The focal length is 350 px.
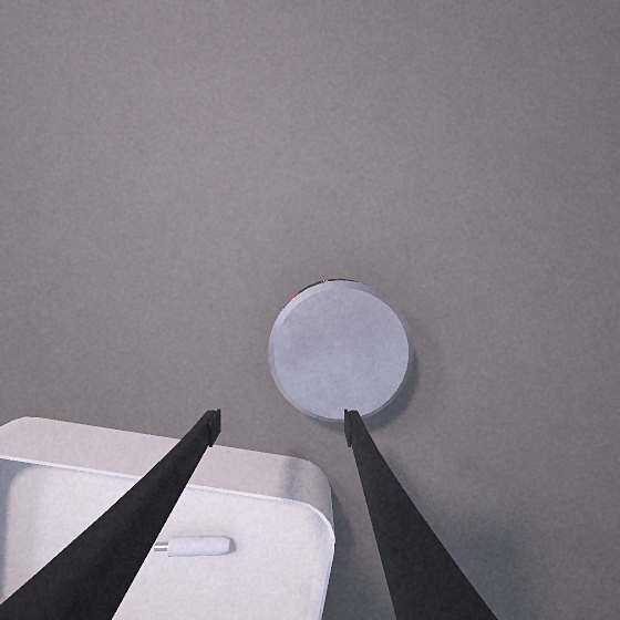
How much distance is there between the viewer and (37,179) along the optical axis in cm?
22.0

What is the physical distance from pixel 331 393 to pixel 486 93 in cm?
20.6

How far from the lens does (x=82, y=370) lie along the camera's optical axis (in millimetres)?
236

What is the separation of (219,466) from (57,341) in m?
0.138

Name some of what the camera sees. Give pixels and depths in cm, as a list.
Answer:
- plug (195, 546): 23.8 cm
- can (340, 350): 19.8 cm
- tray (183, 588): 25.4 cm

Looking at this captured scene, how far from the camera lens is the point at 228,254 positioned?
22.6cm

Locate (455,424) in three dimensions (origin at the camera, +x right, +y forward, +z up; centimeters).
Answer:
(10.1, 24.0, -7.9)

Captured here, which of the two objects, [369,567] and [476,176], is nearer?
[476,176]

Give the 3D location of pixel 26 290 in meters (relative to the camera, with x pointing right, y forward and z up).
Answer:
(-0.188, 0.229, 0.013)

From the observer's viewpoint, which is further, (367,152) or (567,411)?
(567,411)

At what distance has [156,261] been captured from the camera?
0.227 m

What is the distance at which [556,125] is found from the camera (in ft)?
0.705

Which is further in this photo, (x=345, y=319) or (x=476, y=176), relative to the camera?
(x=476, y=176)

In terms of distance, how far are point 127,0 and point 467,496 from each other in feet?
1.277

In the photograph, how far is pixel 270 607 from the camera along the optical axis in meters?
0.256

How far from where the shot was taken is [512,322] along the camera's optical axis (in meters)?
0.231

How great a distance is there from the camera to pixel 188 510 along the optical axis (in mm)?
246

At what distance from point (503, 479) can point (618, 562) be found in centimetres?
11.0
